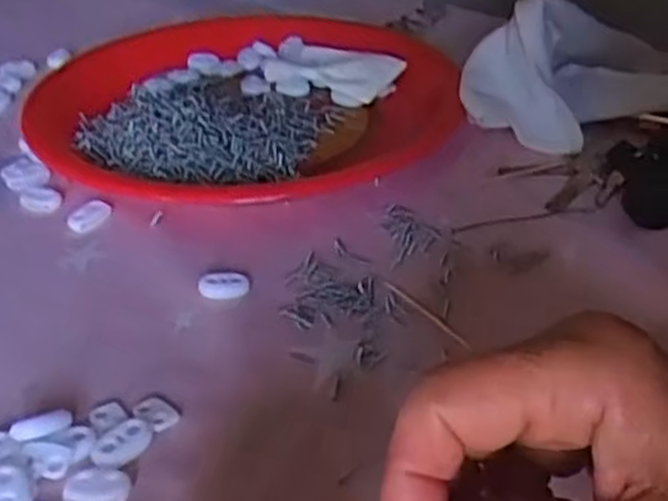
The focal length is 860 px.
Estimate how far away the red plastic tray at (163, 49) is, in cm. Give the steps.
Opposite edges: (20, 113), (465, 113)
Physical size ~ 27.8 cm
Size in the image = 465 - 20 = 445 px
Depth = focal length * physical size / size in the image = 860 * 27.8 / 445 = 53.7 cm
